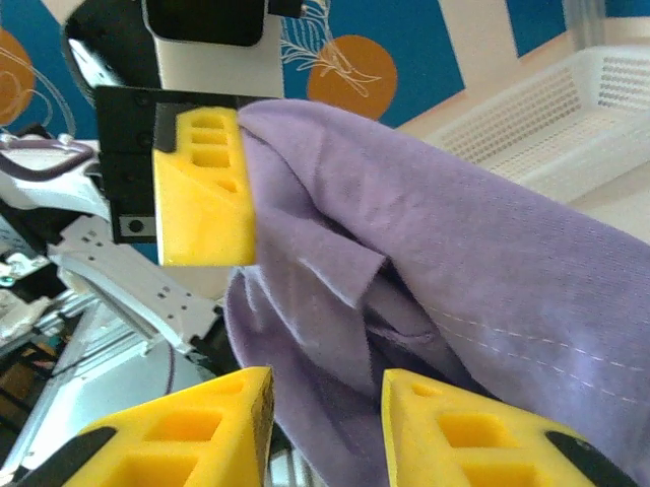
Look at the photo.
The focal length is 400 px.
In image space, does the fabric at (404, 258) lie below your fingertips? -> No.
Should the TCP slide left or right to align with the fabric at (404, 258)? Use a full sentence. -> With respect to the fingers, the fabric at (404, 258) is located on the right.
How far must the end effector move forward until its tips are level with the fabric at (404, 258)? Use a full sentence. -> Along the tool axis, the fabric at (404, 258) sits beyond the tool tip by 1.7 cm.
